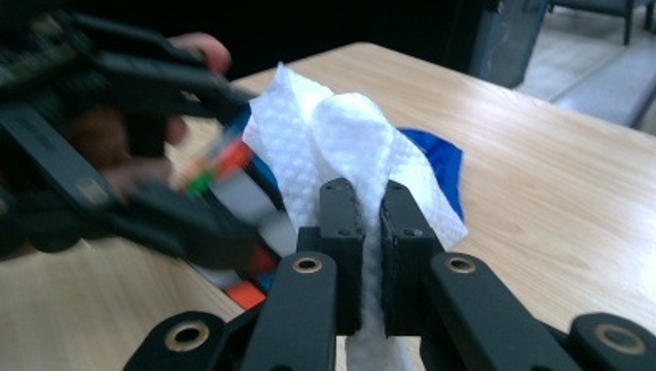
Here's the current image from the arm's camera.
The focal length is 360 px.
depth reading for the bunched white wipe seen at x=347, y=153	10.6 cm
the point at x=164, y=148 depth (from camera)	17.4 cm
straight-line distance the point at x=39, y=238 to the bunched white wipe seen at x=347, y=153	8.9 cm
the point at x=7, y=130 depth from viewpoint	10.5 cm
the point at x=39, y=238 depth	9.9 cm
